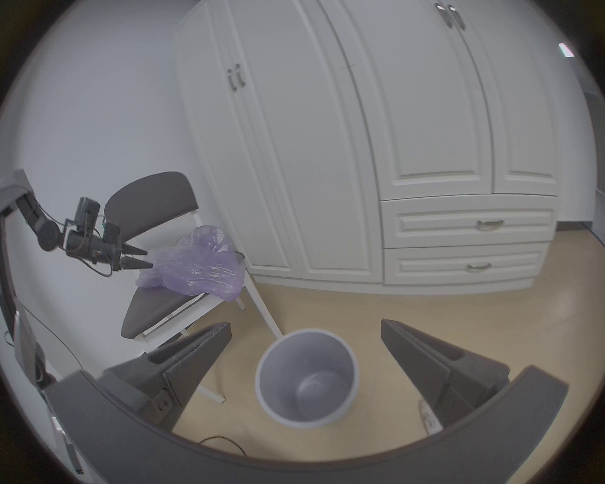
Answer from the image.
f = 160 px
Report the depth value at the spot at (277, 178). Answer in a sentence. Its depth is about 617 millimetres.
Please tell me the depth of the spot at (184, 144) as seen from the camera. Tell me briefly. Depth: 751 millimetres.
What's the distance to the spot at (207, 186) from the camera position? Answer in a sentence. Its depth is about 929 millimetres.
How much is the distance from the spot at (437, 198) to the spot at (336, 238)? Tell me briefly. Around 396 millimetres, point to point.
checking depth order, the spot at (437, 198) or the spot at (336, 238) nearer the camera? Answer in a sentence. The spot at (437, 198) is closest.
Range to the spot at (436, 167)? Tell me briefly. Roughly 379 millimetres from the viewpoint.
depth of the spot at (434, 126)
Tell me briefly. Estimated at 323 millimetres.
